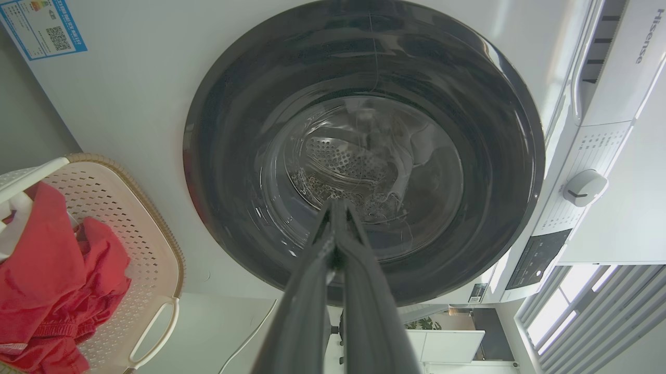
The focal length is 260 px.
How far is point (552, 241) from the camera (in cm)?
46.7
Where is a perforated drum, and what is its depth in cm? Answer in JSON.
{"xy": [337, 161], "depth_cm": 40.2}
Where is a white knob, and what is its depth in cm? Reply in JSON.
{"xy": [586, 187], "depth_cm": 36.5}
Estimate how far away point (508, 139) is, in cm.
29.2
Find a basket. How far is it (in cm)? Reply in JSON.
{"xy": [119, 217], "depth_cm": 38.0}
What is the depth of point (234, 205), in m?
0.389
